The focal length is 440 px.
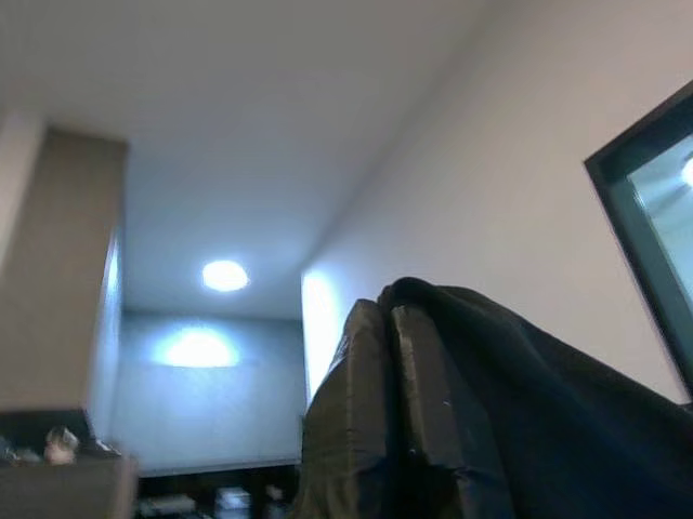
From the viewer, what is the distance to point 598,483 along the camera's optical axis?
8.6 cm

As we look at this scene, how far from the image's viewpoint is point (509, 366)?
0.093 m

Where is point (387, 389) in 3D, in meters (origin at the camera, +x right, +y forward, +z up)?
(0.006, 0.072, -0.022)

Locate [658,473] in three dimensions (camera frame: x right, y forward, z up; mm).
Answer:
(66, 93, -46)

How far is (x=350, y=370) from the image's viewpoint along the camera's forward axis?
0.235ft

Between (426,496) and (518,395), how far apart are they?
0.036 m

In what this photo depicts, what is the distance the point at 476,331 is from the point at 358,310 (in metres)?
0.037

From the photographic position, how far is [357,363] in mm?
72

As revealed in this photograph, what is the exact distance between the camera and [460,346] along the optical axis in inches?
3.86

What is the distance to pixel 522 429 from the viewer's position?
87 millimetres

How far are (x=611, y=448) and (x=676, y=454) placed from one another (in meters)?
0.021

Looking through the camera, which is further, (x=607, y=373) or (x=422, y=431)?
(x=607, y=373)

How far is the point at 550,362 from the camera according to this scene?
0.106m

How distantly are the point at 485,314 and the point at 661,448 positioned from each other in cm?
4.9

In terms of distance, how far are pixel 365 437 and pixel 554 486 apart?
0.041 m

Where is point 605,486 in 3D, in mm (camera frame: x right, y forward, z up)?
(51, 87, -46)

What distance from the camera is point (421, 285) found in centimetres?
12.1

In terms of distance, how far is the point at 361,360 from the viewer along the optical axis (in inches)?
2.87

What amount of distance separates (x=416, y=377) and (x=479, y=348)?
32 mm
